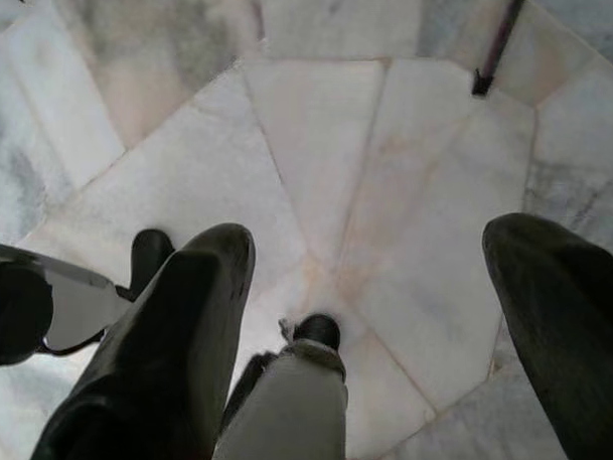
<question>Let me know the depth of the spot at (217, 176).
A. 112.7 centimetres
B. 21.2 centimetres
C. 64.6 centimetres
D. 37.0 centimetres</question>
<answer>C. 64.6 centimetres</answer>
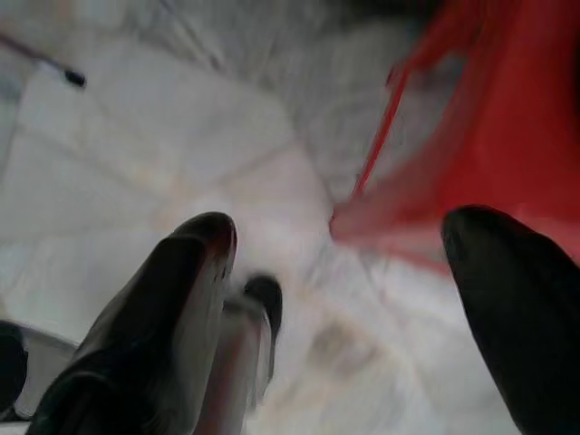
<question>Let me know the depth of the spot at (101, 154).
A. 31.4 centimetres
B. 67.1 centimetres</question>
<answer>B. 67.1 centimetres</answer>
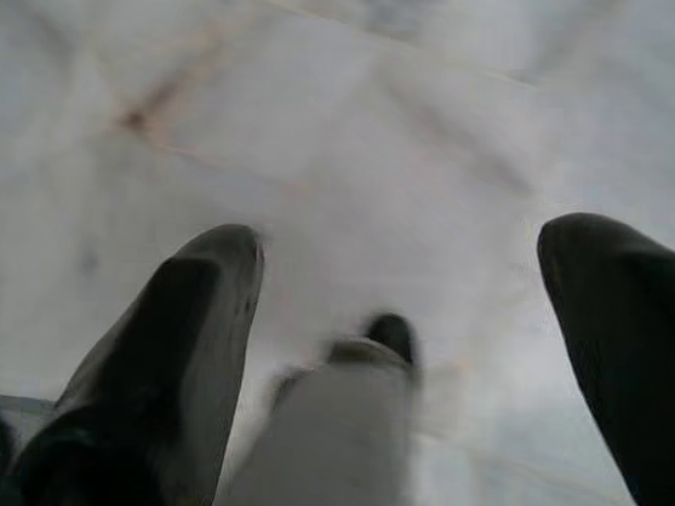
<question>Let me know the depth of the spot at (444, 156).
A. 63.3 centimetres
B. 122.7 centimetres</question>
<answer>A. 63.3 centimetres</answer>
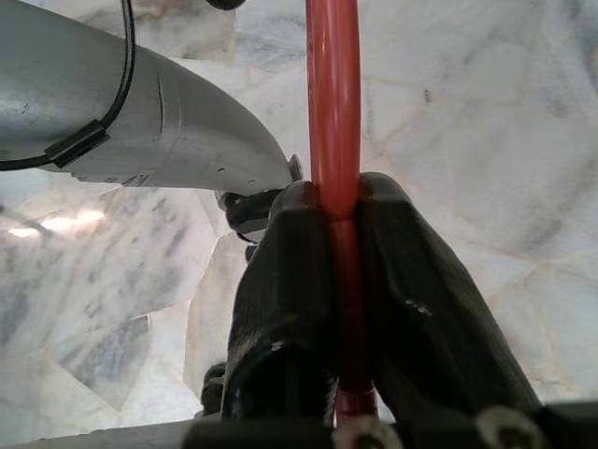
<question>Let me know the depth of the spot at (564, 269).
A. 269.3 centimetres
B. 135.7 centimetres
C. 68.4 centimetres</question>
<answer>C. 68.4 centimetres</answer>
